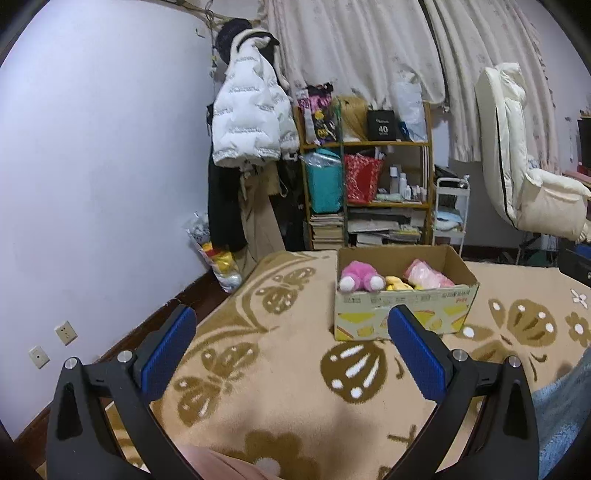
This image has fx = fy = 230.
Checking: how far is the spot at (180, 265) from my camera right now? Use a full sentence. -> The distance between the lens and the spot at (180, 265) is 117.2 centimeters.
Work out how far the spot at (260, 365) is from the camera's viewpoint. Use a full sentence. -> From where the picture was taken, the spot at (260, 365) is about 32.9 centimeters away.
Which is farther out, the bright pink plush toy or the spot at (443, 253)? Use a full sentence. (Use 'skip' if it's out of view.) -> Measured from the camera, the farther of the bright pink plush toy and the spot at (443, 253) is the spot at (443, 253).
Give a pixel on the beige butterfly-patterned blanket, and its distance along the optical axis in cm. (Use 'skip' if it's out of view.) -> (281, 369), 31.9 centimeters
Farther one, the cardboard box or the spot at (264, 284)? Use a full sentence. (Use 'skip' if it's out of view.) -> Out of the cardboard box and the spot at (264, 284), the one further from the camera is the spot at (264, 284).
